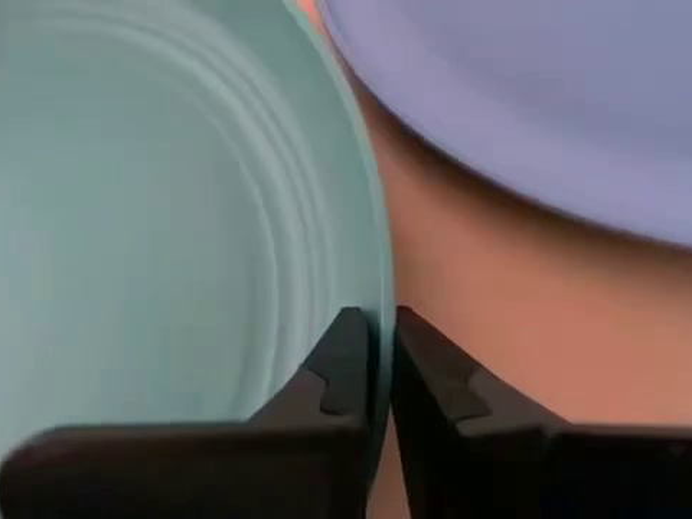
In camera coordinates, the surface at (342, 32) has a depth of 15cm.
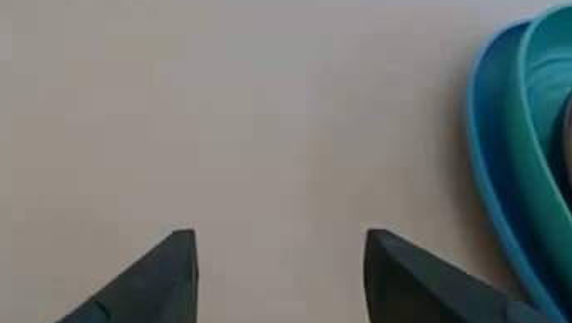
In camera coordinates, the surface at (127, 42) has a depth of 22cm.
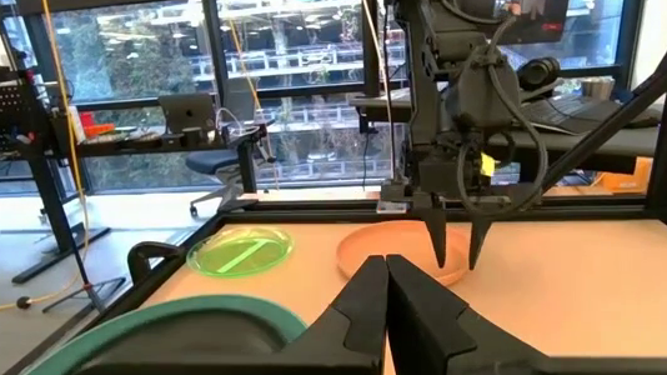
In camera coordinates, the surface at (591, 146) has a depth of 59cm.
